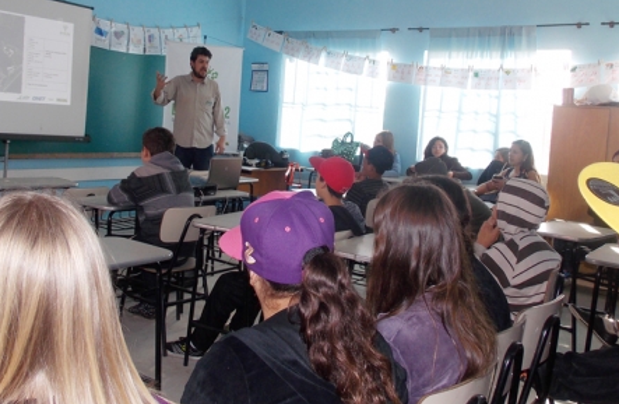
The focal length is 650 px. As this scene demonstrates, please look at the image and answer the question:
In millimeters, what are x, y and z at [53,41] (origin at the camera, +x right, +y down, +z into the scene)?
(-2377, -1494, 6126)

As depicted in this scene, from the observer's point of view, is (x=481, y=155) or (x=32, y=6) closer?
(x=32, y=6)

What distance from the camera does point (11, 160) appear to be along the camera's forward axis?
21.0 ft

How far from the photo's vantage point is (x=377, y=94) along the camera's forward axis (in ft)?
26.6

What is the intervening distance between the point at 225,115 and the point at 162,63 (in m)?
0.96

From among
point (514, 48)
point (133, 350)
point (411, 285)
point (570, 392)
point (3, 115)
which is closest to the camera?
point (411, 285)

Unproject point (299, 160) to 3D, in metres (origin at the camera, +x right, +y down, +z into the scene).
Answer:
(-0.13, -0.56, 8.73)

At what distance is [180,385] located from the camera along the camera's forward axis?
123 inches

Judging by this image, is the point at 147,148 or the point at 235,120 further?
the point at 235,120

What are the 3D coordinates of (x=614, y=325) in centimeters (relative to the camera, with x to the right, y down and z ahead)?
(126, 51, 266)

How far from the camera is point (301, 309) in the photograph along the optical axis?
1.20 meters

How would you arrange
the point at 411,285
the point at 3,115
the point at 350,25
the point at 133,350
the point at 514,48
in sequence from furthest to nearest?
the point at 350,25, the point at 514,48, the point at 3,115, the point at 133,350, the point at 411,285

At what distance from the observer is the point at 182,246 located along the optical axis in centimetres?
373

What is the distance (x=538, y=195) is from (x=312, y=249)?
1588 mm

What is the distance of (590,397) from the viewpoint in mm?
2384

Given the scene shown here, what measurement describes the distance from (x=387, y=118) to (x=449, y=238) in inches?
253

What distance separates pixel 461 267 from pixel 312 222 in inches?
19.9

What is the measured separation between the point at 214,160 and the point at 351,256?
9.47 ft

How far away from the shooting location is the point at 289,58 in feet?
28.8

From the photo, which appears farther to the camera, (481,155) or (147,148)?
(481,155)

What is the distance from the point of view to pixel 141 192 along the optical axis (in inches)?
152

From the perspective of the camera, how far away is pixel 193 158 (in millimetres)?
6812

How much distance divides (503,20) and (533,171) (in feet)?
7.22
